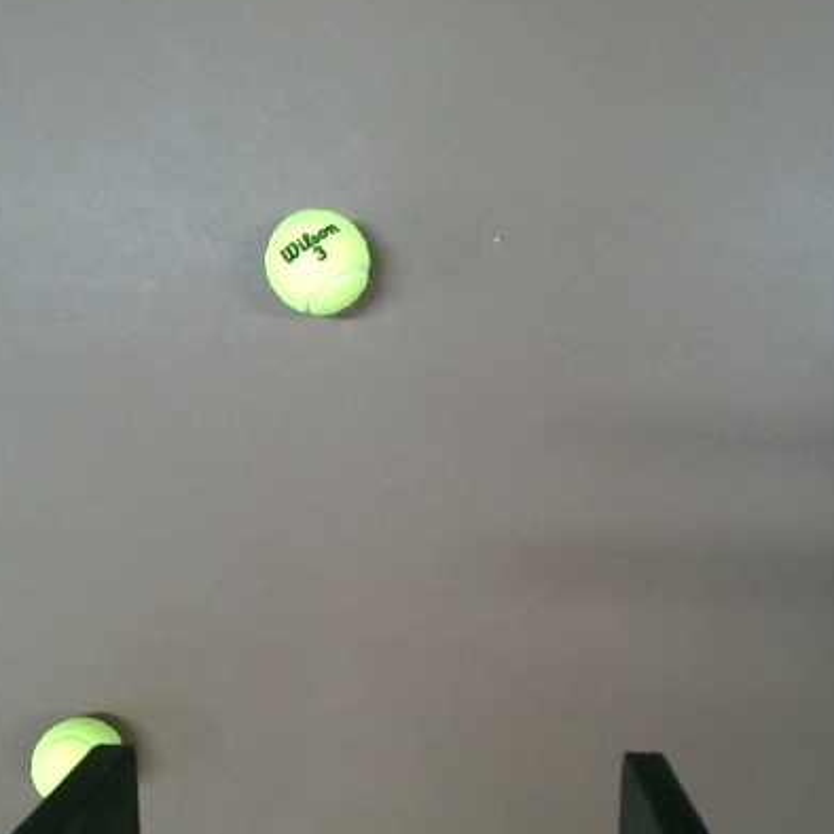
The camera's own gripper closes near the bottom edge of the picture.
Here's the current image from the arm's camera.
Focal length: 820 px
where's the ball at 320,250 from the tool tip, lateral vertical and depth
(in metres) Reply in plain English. Getting the fingertips onto the ball at 320,250 requires moving 0.061 m left, 0.181 m up and 0.375 m forward.
